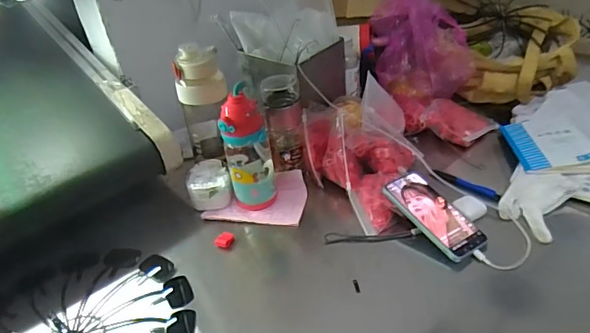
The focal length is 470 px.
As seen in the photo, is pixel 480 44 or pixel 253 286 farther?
pixel 480 44

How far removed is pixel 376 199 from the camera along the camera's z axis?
2.435ft

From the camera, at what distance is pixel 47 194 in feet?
2.337

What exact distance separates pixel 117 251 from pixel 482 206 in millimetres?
589

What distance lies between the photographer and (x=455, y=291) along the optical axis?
3.855ft

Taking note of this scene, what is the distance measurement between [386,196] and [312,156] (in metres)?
0.161

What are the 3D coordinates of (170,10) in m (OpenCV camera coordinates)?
(-0.269, -0.334, 1.001)

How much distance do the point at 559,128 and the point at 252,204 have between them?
58.0 cm

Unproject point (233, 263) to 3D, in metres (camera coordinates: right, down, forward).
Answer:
(-0.104, 0.165, 0.793)

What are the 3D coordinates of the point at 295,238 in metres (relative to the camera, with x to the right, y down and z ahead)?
(0.001, 0.131, 0.851)

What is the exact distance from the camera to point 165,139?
31.61 inches

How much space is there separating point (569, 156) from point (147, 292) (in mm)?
720

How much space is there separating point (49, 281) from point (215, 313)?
26.2 cm

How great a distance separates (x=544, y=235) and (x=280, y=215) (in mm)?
407

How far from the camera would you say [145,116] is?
830mm

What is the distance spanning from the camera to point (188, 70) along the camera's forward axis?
0.774 meters

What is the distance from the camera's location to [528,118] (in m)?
0.918

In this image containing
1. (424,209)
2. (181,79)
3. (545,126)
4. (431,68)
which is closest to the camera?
(424,209)

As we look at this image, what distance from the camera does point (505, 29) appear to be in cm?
99.2

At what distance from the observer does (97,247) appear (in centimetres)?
78.0

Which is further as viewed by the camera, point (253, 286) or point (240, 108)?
point (253, 286)

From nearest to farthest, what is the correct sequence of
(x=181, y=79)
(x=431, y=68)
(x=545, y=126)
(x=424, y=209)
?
(x=424, y=209) → (x=181, y=79) → (x=545, y=126) → (x=431, y=68)

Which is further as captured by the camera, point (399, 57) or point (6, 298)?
point (399, 57)
